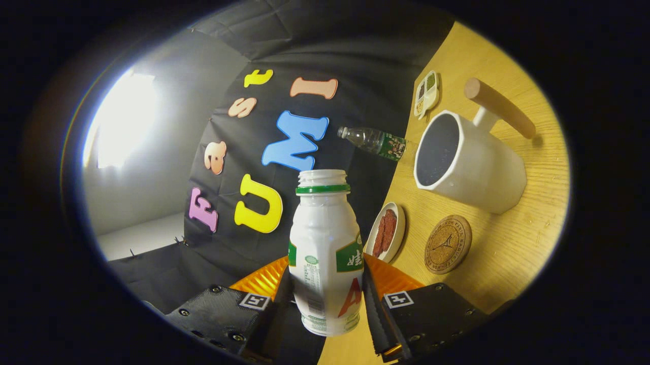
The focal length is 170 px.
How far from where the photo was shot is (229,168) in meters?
0.889

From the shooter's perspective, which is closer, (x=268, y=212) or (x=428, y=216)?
(x=428, y=216)

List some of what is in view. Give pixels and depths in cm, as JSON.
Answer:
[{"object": "cup", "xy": [469, 165], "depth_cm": 7.2}]

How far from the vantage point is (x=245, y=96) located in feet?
2.943

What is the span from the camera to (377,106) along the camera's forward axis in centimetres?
74.8

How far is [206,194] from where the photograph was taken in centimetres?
91.4

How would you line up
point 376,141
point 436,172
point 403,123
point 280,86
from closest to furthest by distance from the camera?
point 436,172
point 376,141
point 403,123
point 280,86

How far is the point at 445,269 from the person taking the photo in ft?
0.403

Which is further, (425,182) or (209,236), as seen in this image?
(209,236)

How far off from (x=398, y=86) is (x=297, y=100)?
0.591m

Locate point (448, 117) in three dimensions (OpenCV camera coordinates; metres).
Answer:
(0.087, -0.060, 0.088)

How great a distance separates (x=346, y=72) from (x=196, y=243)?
1652 mm

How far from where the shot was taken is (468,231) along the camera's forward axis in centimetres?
11.8

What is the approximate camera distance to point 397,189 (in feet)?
1.487

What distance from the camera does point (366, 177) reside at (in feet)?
2.475

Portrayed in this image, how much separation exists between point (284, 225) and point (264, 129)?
24.82 inches

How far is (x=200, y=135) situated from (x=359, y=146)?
1298mm

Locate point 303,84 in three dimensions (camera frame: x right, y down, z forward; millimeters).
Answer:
(-155, -725, 817)
